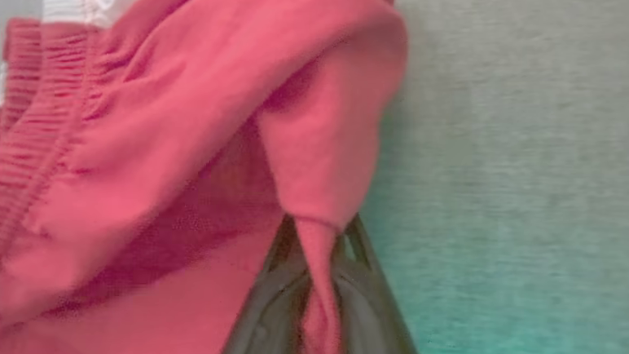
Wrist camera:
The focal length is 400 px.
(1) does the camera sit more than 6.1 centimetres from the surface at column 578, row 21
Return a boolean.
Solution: True
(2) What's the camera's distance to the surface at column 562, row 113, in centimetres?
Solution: Approximately 13.0 centimetres
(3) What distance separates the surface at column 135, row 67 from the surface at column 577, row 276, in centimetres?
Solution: Approximately 13.8 centimetres
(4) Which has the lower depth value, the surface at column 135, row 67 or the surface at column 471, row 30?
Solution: The surface at column 135, row 67
